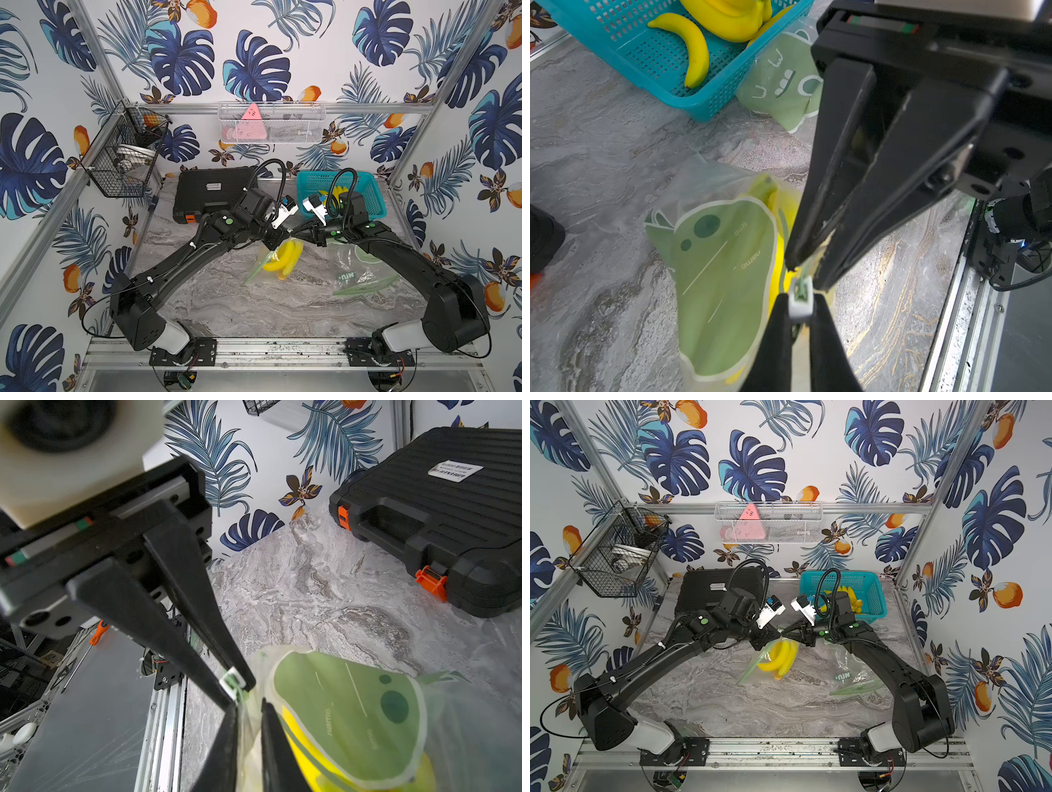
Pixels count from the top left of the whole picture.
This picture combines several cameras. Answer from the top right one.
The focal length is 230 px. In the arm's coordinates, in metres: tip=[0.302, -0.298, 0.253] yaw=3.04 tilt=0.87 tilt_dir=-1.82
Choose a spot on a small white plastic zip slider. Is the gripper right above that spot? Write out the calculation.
Small white plastic zip slider: pixel (801, 299)
Spot straight below the gripper: (803, 307)
Offset right in the picture ≈ -0.002 m
Offset up in the picture ≈ 0.004 m
Picture right, in the arm's axes = (cos(yaw), sin(yaw)) = (cos(3.04), sin(3.04)) = (-0.995, 0.101)
Picture up, in the arm's axes = (-sin(yaw), cos(yaw)) = (-0.101, -0.995)
Move = offset right × picture right + offset up × picture up = -0.002 × (-0.995, 0.101) + 0.004 × (-0.101, -0.995) = (0.002, -0.004) m
Target = tip + move = (0.302, -0.298) + (0.002, -0.004) = (0.304, -0.302) m
Distance to move = √(0.002² + (-0.004)²) = 0.004 m
Lined up (within 0.02 m)? 0.004 < 0.02, so yes
